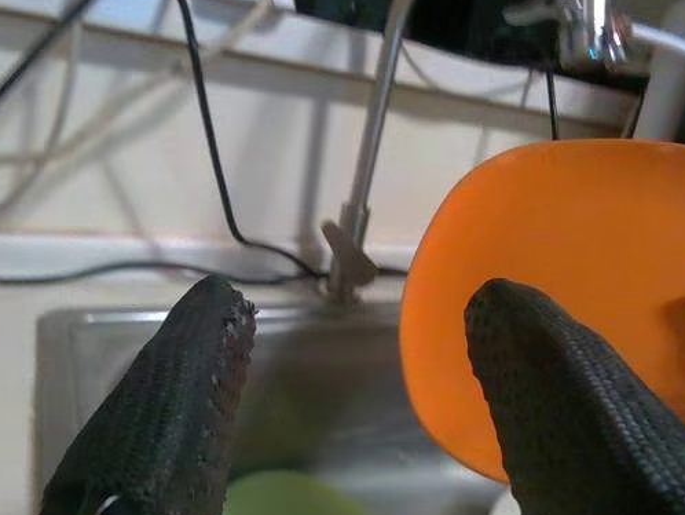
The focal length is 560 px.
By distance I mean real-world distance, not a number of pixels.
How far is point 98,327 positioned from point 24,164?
0.471 ft

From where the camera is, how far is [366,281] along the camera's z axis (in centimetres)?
49.8

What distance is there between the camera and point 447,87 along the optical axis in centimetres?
55.5

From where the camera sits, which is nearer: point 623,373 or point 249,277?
point 623,373

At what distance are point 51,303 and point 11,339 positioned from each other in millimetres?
52

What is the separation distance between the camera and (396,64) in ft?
1.542

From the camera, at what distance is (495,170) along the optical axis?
299 millimetres

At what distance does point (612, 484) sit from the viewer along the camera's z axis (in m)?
0.062

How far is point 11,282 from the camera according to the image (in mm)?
418

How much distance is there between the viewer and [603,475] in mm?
63

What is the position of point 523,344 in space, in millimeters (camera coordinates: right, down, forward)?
(26, 13, 83)

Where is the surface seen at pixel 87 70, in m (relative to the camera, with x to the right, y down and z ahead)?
(-0.193, -0.141, 0.416)

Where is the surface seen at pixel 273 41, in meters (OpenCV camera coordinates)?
(-0.056, -0.173, 0.452)

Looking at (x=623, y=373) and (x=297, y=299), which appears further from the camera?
(x=297, y=299)

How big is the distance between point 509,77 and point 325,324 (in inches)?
12.65

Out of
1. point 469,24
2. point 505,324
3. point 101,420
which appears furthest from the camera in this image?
point 469,24

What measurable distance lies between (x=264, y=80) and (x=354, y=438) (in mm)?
340

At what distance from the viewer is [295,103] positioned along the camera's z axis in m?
0.509

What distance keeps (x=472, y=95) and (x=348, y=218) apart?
0.625 feet

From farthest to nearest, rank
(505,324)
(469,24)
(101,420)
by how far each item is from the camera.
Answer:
1. (469,24)
2. (505,324)
3. (101,420)

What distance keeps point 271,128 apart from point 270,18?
0.317ft

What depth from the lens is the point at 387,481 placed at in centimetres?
54.4

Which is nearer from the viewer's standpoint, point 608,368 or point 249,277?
point 608,368
